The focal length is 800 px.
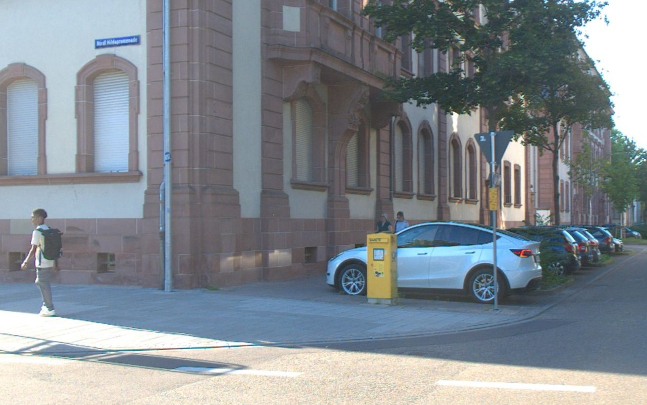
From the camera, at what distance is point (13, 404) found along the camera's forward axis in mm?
7131

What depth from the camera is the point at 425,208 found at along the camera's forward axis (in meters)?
31.4

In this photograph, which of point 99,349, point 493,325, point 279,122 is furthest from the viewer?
point 279,122

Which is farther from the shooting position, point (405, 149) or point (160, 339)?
point (405, 149)

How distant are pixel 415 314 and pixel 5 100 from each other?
1200 cm

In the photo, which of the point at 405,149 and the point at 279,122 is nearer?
the point at 279,122

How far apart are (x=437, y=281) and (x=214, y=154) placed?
5.50m

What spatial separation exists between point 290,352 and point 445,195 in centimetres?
2478

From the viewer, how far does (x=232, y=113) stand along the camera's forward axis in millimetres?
18289

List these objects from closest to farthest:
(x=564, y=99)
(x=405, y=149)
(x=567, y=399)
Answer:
(x=567, y=399), (x=405, y=149), (x=564, y=99)

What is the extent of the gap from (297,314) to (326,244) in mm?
9775

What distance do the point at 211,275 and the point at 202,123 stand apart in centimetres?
312

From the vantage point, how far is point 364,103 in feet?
77.4

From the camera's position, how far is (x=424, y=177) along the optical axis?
106 ft

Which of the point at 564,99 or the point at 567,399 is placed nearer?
the point at 567,399

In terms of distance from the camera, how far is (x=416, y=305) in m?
15.1

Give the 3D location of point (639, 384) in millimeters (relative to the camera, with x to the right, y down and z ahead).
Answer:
(2967, 1625, 7237)

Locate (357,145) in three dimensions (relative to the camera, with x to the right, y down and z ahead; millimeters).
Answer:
(1109, -1763, 25948)

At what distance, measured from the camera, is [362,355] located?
9486mm

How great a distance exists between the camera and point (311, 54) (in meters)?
20.2

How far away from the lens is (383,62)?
25072 mm

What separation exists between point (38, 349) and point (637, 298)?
1173cm

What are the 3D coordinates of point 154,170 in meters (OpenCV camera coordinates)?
(-3.66, -0.66, 17.70)
